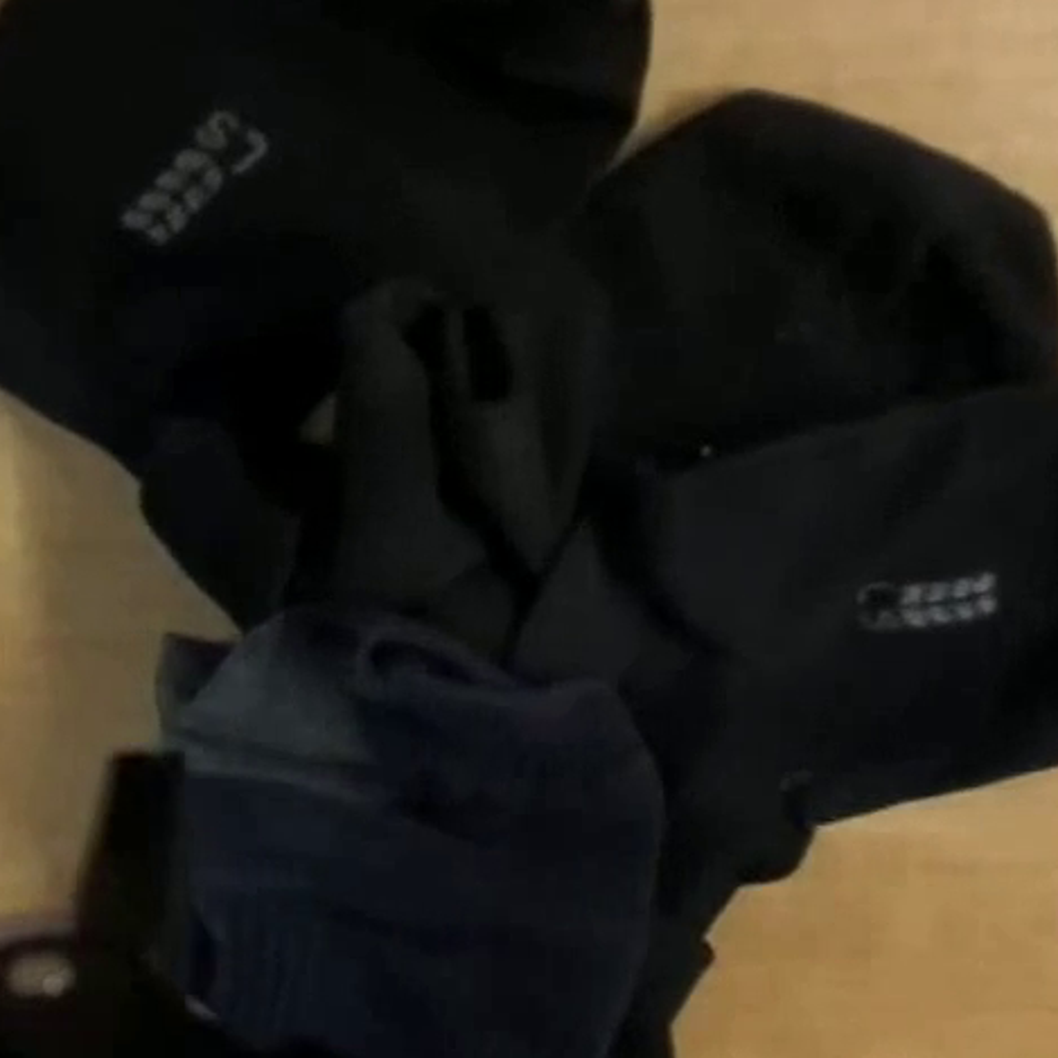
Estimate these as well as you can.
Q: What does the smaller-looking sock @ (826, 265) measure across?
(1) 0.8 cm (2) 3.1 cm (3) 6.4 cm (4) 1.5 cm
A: 3
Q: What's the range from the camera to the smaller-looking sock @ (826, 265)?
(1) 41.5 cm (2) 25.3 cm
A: 2
